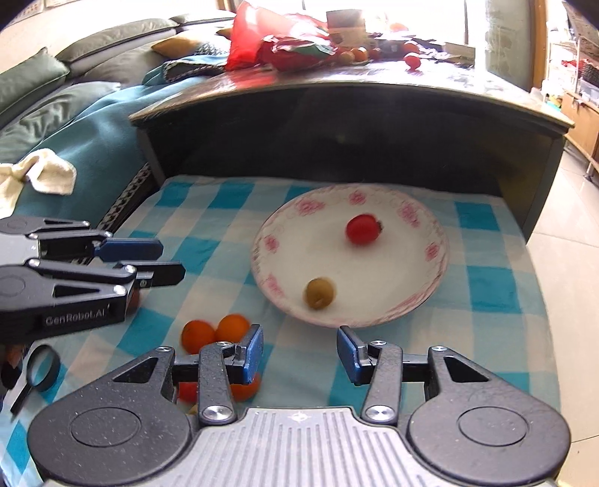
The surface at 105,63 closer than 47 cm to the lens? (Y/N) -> N.
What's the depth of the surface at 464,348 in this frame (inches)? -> 7.5 in.
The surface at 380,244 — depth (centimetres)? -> 27.3 cm.
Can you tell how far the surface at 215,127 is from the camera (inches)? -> 13.7 in.
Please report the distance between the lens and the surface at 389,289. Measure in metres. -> 0.236 m.
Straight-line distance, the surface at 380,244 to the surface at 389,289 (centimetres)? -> 5.6 cm.
